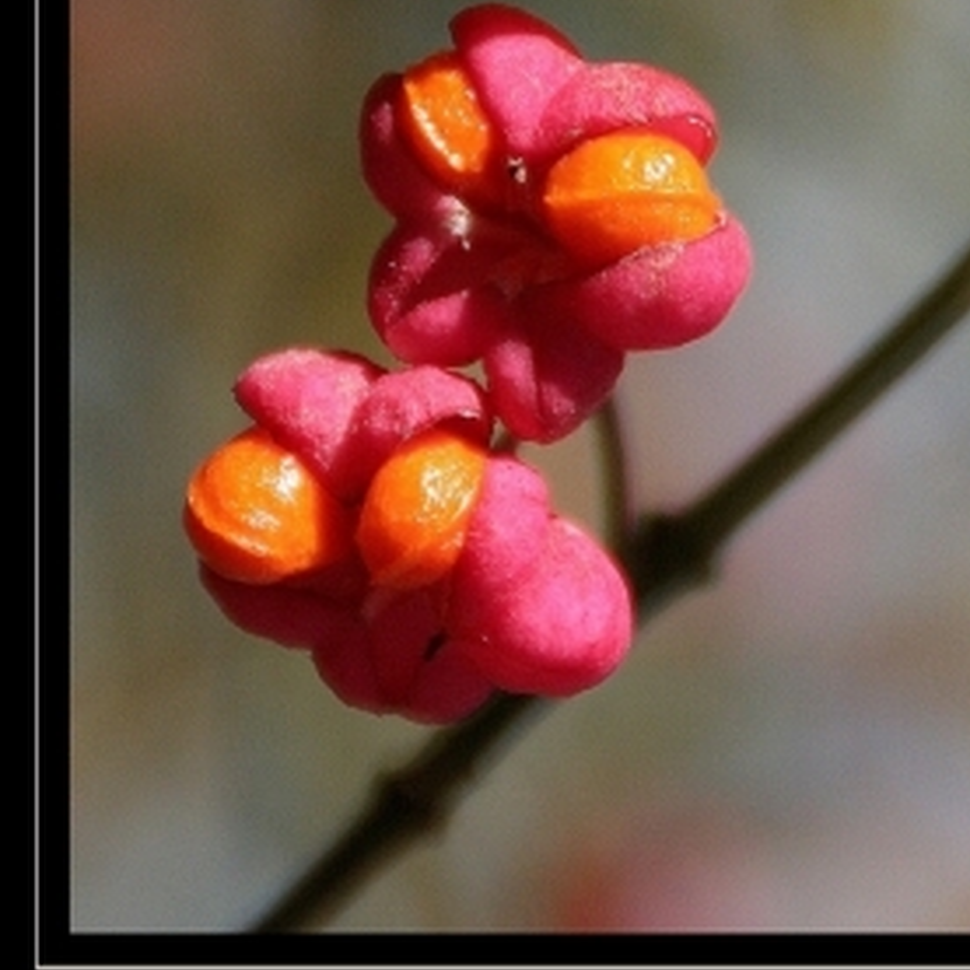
### Along its longest axis, how long is the cluster of berries at column 418, row 446 (millimetres)?
25

### How far is the orange seed at column 628, row 194 to the cluster of berries at column 418, row 446 (millimetres)?
12

